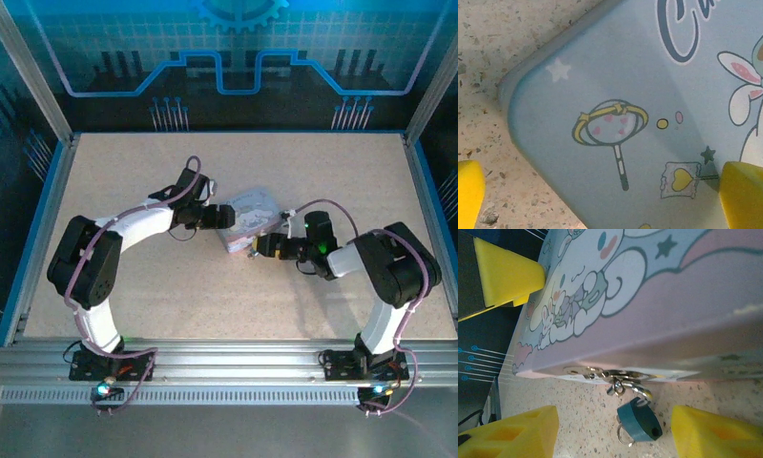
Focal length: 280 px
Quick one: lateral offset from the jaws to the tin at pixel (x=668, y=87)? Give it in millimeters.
20mm to the right

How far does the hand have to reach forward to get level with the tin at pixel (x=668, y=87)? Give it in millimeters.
approx. 5mm

